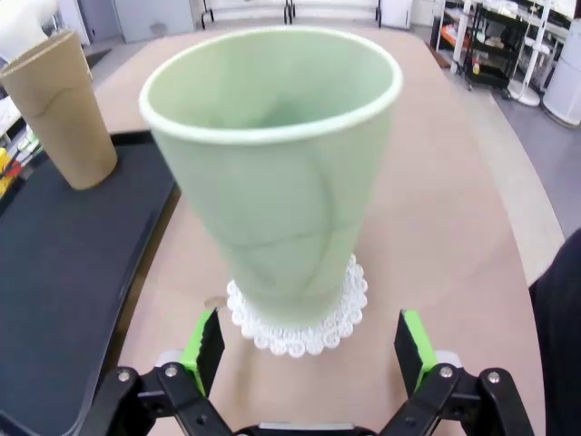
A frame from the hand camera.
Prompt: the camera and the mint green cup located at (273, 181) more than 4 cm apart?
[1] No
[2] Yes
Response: [2] Yes

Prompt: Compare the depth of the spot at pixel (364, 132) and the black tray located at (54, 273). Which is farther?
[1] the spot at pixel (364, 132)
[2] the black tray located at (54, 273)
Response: [2] the black tray located at (54, 273)

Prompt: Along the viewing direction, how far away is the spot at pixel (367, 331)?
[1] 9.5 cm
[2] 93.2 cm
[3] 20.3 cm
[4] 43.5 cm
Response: [3] 20.3 cm

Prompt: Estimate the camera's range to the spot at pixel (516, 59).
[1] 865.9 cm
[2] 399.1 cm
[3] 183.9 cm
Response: [3] 183.9 cm

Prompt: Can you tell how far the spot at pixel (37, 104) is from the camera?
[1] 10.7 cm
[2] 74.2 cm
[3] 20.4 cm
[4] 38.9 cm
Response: [3] 20.4 cm

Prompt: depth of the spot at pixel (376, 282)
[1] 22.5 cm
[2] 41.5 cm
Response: [1] 22.5 cm

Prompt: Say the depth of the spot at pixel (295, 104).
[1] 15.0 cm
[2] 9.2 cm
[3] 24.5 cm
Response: [1] 15.0 cm

